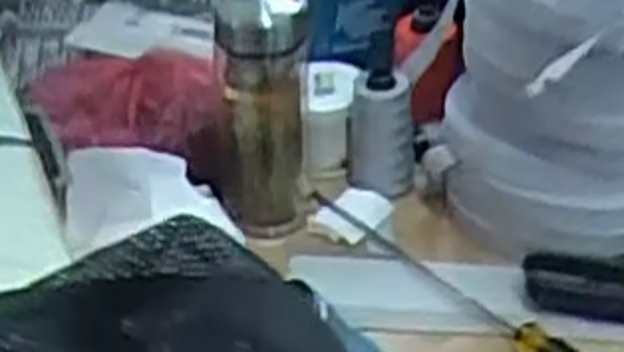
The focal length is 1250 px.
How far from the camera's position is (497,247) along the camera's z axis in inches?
43.90

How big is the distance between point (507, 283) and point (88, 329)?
508 mm

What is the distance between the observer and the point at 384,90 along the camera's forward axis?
121.1cm

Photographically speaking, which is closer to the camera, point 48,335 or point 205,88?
point 48,335

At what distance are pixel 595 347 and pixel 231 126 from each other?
384 millimetres

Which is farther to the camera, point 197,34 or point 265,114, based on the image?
point 197,34

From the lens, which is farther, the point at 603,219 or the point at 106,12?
the point at 106,12

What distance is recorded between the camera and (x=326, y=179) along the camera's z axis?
3.886ft

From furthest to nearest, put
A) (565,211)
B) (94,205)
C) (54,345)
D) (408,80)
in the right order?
1. (408,80)
2. (565,211)
3. (94,205)
4. (54,345)

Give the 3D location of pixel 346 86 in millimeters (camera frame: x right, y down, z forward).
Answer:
(35, -90, 1265)

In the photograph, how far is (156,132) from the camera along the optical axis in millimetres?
1155

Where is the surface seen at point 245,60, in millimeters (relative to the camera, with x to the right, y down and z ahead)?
(-58, -101, 1088)

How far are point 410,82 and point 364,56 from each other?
0.363ft

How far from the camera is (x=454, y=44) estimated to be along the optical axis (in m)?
1.188

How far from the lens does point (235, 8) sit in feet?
3.811

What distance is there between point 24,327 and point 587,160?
24.76 inches

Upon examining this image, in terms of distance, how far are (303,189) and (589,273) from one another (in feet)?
0.882

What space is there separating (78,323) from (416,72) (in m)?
0.746

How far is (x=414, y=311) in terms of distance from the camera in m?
1.001

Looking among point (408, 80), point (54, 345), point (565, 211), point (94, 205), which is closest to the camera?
point (54, 345)

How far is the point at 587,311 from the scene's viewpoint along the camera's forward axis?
101.3 cm

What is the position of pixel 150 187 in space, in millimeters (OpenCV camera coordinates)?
(-130, 10, 997)

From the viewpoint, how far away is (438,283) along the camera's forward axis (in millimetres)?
1014
